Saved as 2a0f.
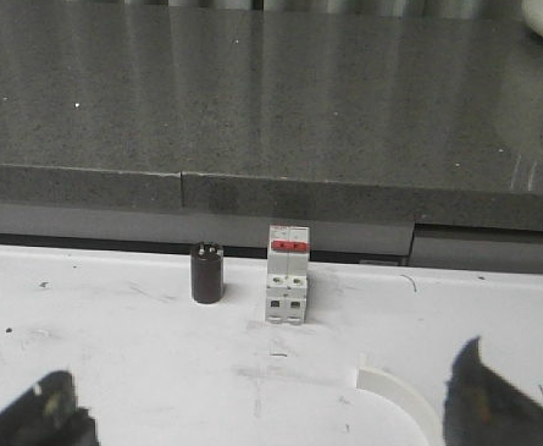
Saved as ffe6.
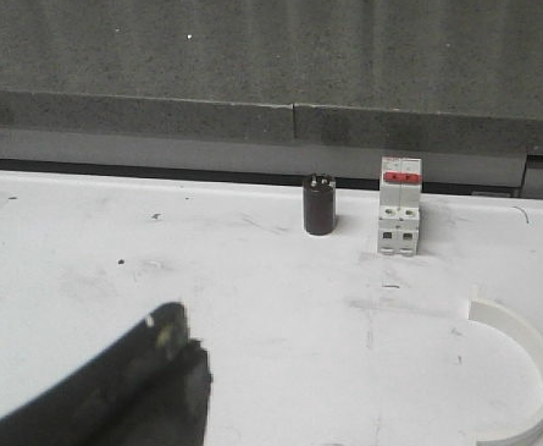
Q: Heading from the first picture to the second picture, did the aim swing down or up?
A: down
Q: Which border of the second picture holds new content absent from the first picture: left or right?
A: left
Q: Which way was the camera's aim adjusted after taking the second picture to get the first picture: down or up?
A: up
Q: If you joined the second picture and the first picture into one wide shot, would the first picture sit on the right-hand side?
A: yes
